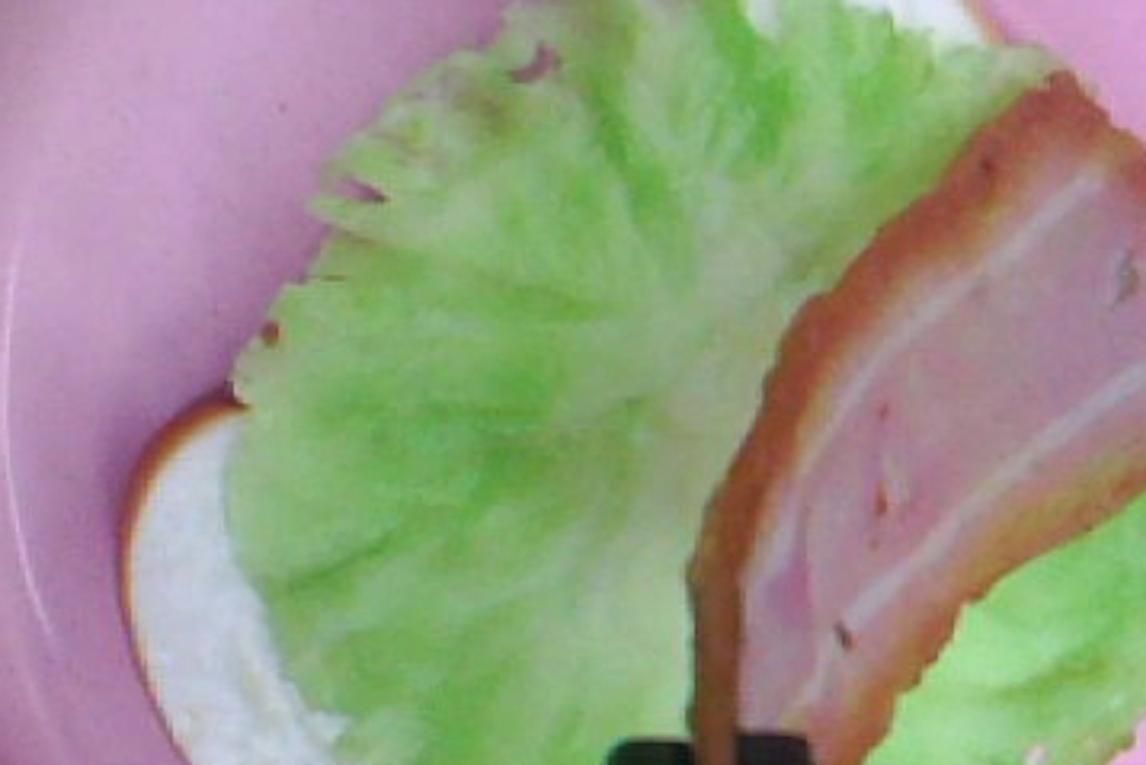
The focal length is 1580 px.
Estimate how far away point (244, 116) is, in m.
0.197
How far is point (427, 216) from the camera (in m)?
0.183
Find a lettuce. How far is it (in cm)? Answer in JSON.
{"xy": [500, 392], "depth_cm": 18.4}
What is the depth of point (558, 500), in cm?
18.5
